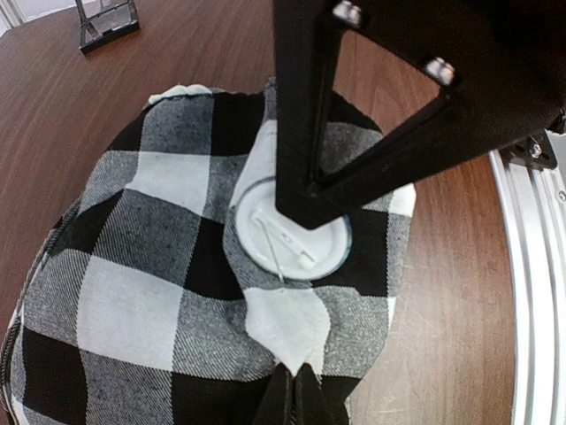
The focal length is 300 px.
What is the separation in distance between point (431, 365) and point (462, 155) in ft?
0.443

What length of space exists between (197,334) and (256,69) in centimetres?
20.4

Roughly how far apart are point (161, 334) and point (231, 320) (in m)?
0.027

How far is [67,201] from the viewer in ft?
0.561

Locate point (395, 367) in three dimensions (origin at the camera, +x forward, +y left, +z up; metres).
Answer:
(0.143, -0.058, -0.080)

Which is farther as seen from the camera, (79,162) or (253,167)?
(79,162)

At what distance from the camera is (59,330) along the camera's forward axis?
8.9 centimetres

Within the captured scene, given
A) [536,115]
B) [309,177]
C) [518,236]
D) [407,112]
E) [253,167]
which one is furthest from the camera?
[407,112]

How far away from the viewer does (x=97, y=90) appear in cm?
21.1

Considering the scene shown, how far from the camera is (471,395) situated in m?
0.135

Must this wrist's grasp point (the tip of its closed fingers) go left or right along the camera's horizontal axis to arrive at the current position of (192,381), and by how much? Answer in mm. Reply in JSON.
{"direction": "left", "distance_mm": 36}

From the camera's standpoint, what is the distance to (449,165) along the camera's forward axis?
6.2 cm

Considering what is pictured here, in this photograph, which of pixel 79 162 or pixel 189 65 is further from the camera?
pixel 189 65

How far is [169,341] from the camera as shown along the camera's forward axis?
0.313ft

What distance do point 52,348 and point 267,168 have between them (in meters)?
0.122

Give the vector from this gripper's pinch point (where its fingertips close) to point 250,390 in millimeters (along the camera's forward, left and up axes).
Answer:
(0, 15, -6)

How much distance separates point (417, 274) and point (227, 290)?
112 mm

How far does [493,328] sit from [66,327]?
22.7 cm

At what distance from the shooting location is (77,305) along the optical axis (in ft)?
0.306

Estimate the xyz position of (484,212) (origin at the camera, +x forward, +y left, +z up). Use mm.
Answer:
(181, -137, 7)

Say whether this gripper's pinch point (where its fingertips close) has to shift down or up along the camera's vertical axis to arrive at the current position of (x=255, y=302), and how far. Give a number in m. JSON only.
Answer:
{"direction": "up", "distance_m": 0.024}

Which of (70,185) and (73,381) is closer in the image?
(73,381)

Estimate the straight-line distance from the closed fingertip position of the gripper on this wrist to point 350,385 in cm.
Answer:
2.5

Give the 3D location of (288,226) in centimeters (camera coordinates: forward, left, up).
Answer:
(10.2, 0.1, -0.2)

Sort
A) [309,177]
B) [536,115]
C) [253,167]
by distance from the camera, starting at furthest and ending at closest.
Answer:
[253,167] > [309,177] > [536,115]

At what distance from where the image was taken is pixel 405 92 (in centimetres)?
21.9

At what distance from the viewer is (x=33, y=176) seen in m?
0.178
